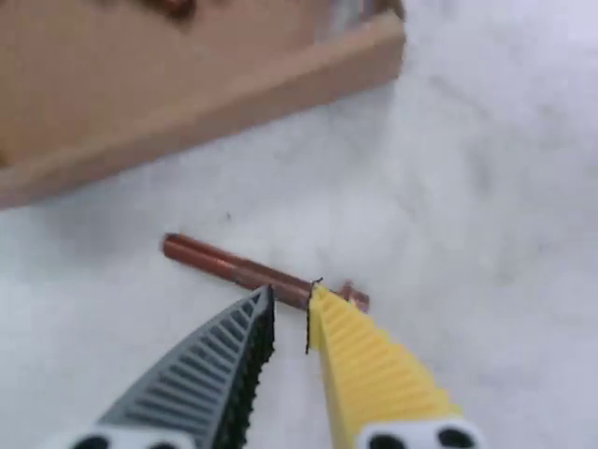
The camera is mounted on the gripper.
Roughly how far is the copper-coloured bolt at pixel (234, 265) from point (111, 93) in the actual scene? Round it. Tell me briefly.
~8 centimetres
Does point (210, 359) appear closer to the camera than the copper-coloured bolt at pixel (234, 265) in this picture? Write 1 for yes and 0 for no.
1
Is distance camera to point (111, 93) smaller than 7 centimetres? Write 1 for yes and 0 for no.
0
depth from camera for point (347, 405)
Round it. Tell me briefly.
Its depth is about 9 centimetres.
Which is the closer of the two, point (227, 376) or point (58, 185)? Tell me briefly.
Point (227, 376) is nearer the lens.
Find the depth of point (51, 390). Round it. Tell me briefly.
Roughly 18 centimetres from the viewpoint.
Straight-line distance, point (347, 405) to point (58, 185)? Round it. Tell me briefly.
It's about 14 centimetres.
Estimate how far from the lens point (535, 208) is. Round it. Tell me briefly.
Estimated at 16 centimetres.
